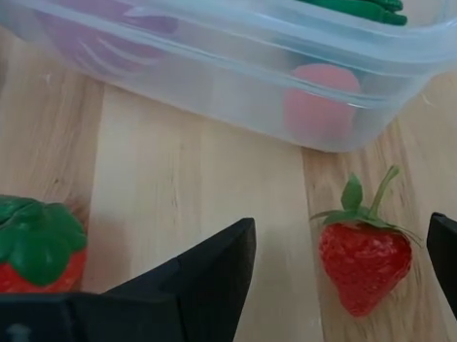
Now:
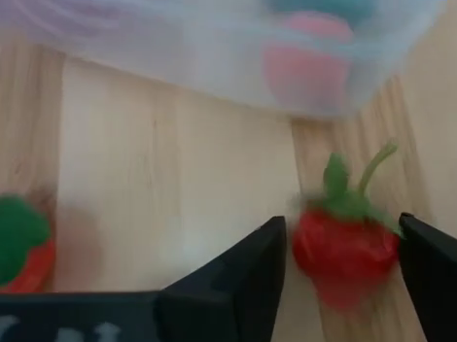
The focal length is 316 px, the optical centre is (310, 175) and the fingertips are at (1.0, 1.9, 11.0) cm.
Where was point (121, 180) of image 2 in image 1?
[149, 194]
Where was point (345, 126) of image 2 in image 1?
[350, 160]
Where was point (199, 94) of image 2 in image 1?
[223, 125]
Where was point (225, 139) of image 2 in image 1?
[243, 164]
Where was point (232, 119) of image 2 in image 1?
[251, 148]
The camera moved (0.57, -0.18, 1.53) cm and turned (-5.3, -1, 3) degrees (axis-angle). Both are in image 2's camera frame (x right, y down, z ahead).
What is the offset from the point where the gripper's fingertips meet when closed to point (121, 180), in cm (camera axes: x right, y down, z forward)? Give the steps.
Same point in image 1: (149, 194)
Lens distortion: small
Corrected for the turn = (149, 194) rotated by (5.3, 1, -3) degrees = (157, 173)
Parallax in x = 157 - 121 = 36 px
Pixels from centre = 157 - 310 = -153 px
Depth = (focal length * move right - pixels from centre * move ahead) / parallax = (316 * 0.57 - (-153) * 1.53) / 36 = (180.12 - (-234.09)) / 36 = 414.21 / 36 = 11.5 cm
Right of the camera = (x - centre x) * depth / focal length = (121 - 310) * 11.5 / 316 = -6.9 cm
Down from the camera = (y - centre y) * depth / focal length = (180 - 175) * 11.5 / 316 = 0.2 cm
From the fingertips = (right, down, depth) - fingertips = (-6.9, 0.2, 11.5) - (1.0, 1.9, 11.0) = (-7.9, -1.7, 0.5) cm
Between the fingers? no
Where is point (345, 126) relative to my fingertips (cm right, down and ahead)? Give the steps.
Same point in image 1: (350, 160)
Lens distortion: small
Corrected for the turn = (350, 160) rotated by (5.3, 1, -3) degrees = (354, 128)
Parallax in x = 354 - 345 = 9 px, too small to triangulate
Depth ~ 12.1 cm
Right of the camera = (x - centre x) * depth / focal length = (345 - 310) * 12.1 / 316 = 1.3 cm
Down from the camera = (y - centre y) * depth / focal length = (126 - 175) * 12.1 / 316 = -1.9 cm
From the fingertips = (right, down, depth) - fingertips = (1.3, -1.9, 12.1) - (1.0, 1.9, 11.0) = (0.3, -3.8, 1.1) cm
Between the fingers? no
